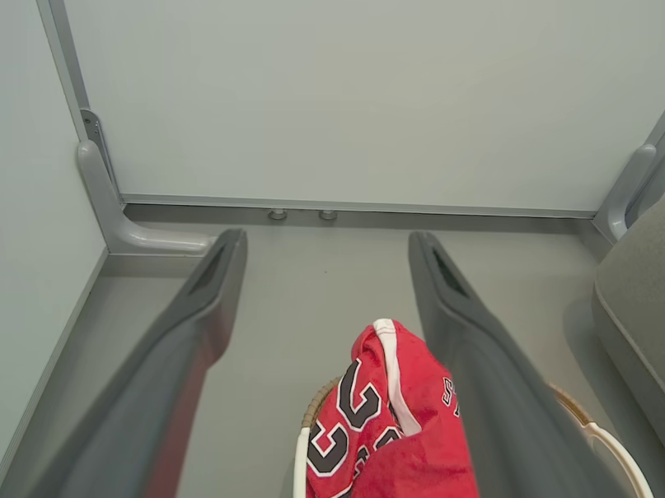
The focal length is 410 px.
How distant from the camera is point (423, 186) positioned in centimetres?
74.6

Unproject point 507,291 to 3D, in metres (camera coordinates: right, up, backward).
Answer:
(0.317, -0.076, -0.742)

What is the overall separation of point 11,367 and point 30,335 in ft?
0.131

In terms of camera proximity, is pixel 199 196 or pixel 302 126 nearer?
pixel 302 126

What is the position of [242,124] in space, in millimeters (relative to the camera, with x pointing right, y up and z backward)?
(-143, 200, -623)

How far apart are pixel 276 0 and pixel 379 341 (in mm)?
451

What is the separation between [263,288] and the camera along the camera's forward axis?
686 mm

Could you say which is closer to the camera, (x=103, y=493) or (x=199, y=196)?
(x=103, y=493)

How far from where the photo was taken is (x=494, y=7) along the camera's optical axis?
21.32 inches

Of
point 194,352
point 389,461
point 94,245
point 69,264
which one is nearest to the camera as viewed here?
point 194,352

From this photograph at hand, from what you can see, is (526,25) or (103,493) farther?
(526,25)

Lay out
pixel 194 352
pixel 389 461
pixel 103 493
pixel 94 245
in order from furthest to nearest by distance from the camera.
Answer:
pixel 94 245 > pixel 389 461 > pixel 194 352 > pixel 103 493

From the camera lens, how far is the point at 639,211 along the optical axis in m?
0.811

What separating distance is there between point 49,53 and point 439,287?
511mm

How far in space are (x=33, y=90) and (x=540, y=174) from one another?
794 mm

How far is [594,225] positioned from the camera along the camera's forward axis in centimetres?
83.9

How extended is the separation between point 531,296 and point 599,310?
0.468 feet

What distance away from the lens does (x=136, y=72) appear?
547 mm

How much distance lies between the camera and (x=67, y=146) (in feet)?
1.508

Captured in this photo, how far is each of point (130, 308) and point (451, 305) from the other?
2.124ft

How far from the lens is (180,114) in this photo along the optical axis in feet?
1.962

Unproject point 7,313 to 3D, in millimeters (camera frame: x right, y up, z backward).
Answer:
(-318, -64, -377)

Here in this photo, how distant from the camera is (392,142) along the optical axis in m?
0.676
